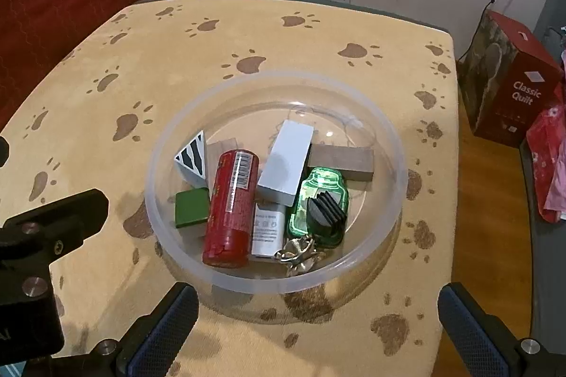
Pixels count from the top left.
(1) Determine whether the red cylindrical can is wider than 0.052m. Reply YES or NO.
Solution: NO.
(2) Estimate depth: the green block at (190, 208).
Solution: 0.214m.
(3) I'd like the distance from the camera to the gold trinket.
Solution: 0.208m.
(4) depth from camera for the zebra-striped block at (190, 158)
Solution: 0.233m.
